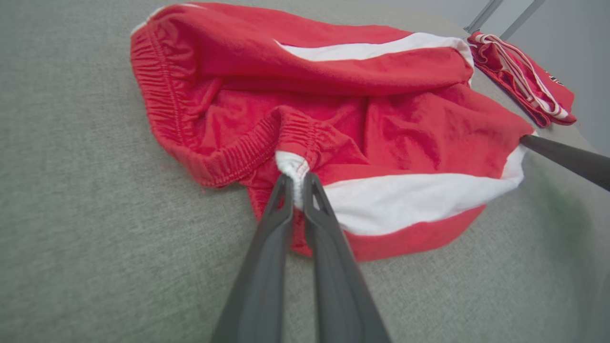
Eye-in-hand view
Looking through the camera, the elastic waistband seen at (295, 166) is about 101 mm away.
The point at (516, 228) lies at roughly 187 mm from the camera.
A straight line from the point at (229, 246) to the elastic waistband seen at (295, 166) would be 54 mm long.
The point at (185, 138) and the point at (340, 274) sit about 108 mm from each other.
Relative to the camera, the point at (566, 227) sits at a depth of 212 mm.
